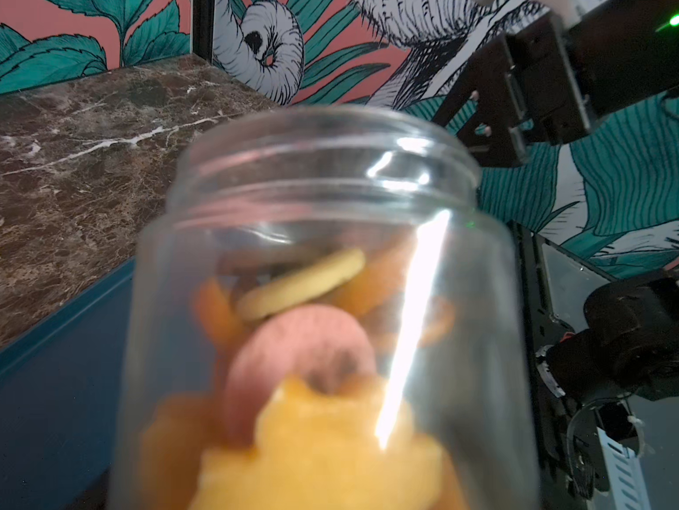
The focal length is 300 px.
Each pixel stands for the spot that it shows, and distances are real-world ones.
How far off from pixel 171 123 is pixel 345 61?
329 millimetres

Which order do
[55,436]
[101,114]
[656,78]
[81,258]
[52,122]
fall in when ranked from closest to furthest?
[656,78] → [55,436] → [81,258] → [52,122] → [101,114]

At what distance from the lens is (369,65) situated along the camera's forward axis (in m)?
0.542

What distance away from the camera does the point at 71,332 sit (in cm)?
22.0

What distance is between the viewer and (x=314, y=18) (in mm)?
532

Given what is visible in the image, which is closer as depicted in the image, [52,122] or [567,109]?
[567,109]

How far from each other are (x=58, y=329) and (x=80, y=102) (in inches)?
12.89

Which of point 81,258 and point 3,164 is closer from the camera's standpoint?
point 81,258

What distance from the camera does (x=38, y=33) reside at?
376 millimetres

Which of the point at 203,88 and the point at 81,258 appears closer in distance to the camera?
the point at 81,258

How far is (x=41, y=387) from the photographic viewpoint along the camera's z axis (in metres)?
0.194

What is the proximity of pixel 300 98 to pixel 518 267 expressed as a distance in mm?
514

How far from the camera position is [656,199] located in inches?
20.15

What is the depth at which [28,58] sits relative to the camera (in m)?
0.377

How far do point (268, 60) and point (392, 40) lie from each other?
25.7cm

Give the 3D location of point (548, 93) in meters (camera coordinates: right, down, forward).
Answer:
(0.112, -0.082, 0.168)

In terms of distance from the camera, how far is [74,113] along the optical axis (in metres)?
0.366

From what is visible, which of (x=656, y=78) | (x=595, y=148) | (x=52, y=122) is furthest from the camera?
(x=595, y=148)

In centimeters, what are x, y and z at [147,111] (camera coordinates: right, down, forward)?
(-28.7, -20.1, 42.2)

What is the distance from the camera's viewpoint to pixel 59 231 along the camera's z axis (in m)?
0.267

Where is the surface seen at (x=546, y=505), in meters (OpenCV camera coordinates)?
(0.043, 0.049, 0.066)

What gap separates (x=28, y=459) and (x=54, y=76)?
49.9cm

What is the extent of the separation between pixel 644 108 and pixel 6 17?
0.863 m
